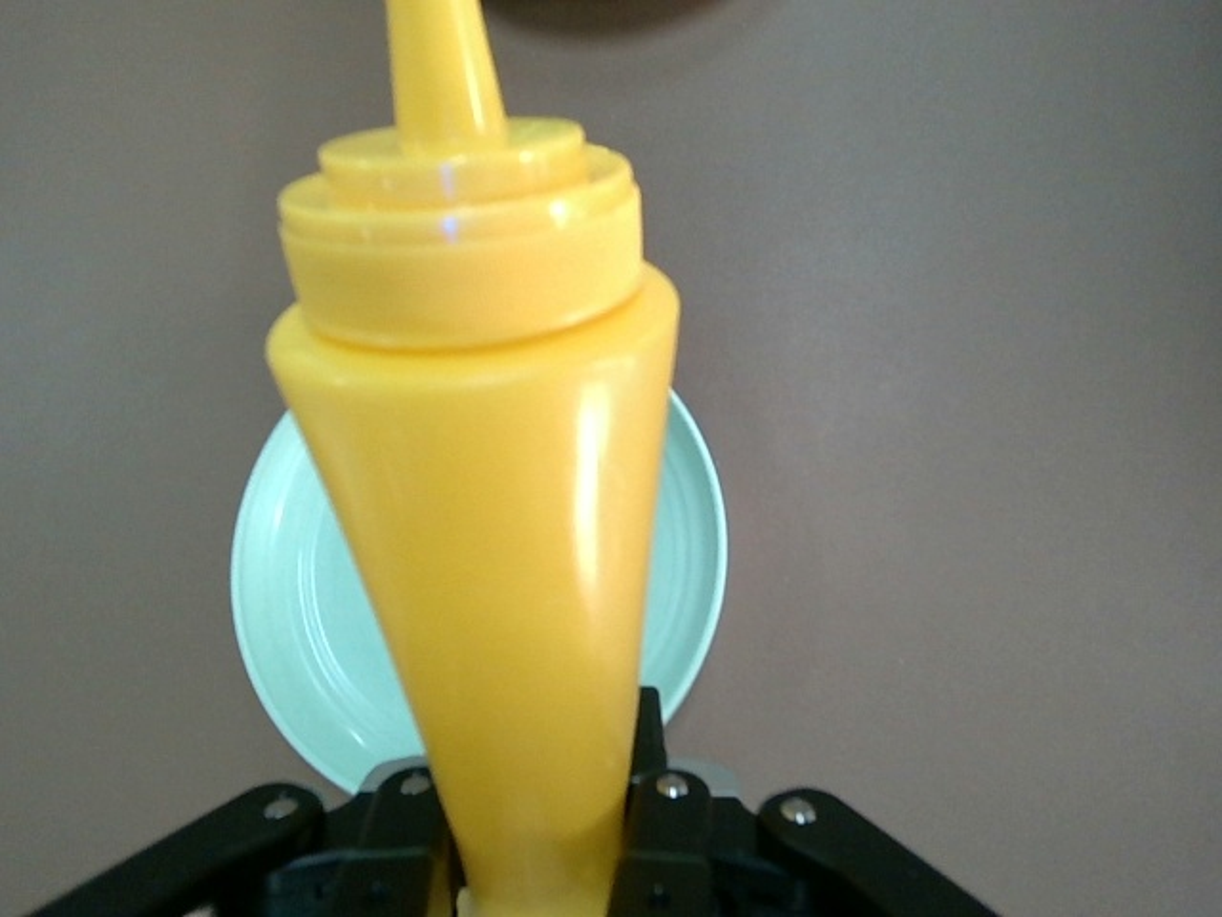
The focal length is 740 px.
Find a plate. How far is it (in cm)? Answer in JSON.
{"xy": [316, 658], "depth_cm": 29.6}
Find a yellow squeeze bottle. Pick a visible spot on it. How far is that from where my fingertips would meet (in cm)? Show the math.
Where the fingertips would meet: pixel (567, 731), depth ≈ 16.4 cm
Yellow squeeze bottle: pixel (472, 348), depth ≈ 6.4 cm
Ahead = object depth - fingertip depth = 6.4 - 16.4 = -10.0 cm
Right of the fingertips ≈ -0.2 cm
Down from the fingertips ≈ -7.0 cm
Distance = sqrt(ahead^2 + right^2 + down^2) = sqrt((-10.0)^2 + (-0.2)^2 + (-7.0)^2) = 12.2 cm
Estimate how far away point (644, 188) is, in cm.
33.4
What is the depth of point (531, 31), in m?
0.362
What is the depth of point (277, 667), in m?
0.290
